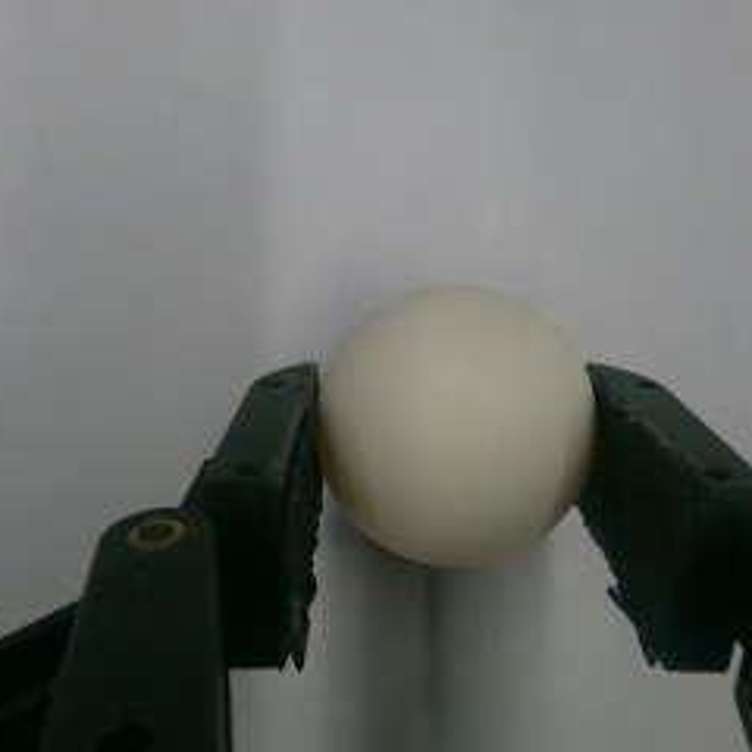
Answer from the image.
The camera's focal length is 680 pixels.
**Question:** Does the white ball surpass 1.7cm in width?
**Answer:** yes

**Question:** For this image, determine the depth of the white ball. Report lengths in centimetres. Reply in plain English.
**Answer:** It's about 7.5cm away.

